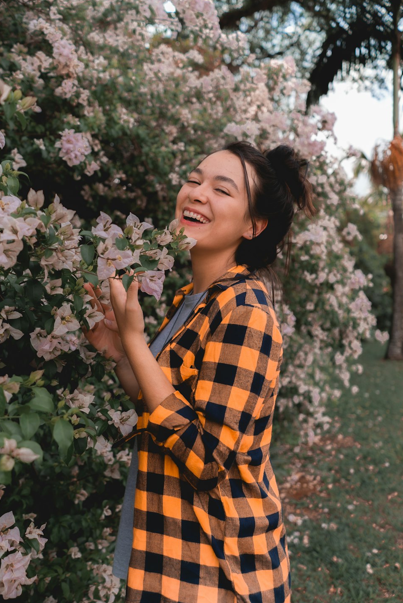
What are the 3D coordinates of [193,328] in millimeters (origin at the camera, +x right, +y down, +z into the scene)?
(-22, 74, 1255)

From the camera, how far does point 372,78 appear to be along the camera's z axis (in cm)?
940

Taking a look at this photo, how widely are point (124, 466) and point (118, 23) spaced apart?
9.38 ft

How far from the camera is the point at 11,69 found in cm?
256

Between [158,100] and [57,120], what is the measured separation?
91cm

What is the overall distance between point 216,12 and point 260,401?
341 cm

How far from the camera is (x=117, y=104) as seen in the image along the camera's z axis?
2.89 meters

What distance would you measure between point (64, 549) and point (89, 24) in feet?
10.1

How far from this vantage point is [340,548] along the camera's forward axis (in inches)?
136

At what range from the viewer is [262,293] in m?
1.26

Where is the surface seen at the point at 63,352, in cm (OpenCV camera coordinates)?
(-36, 14, 122)

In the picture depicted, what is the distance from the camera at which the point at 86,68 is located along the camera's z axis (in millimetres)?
2732

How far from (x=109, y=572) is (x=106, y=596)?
95 mm

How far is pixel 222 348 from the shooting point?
44.0 inches

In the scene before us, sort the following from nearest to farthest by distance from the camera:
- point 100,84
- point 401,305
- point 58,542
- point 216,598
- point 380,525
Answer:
point 216,598 → point 58,542 → point 100,84 → point 380,525 → point 401,305

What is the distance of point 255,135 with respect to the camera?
12.0ft

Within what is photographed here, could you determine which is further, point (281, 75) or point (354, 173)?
point (354, 173)

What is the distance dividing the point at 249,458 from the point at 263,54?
8.95 m

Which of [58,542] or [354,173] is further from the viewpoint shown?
[354,173]

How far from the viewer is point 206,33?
367 cm

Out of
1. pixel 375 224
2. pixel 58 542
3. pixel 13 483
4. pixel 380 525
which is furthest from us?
pixel 375 224

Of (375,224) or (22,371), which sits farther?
(375,224)

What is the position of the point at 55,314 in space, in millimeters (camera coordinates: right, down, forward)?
(-347, 32, 1097)
